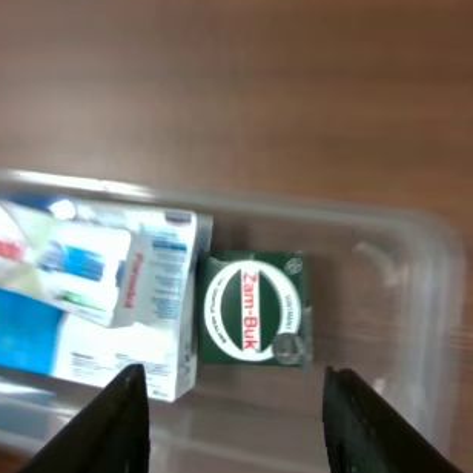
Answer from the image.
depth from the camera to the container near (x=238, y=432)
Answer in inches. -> approximately 12.2 inches
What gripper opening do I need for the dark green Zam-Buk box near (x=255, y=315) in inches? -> approximately 2.5 inches
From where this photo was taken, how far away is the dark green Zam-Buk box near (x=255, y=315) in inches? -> approximately 11.1 inches
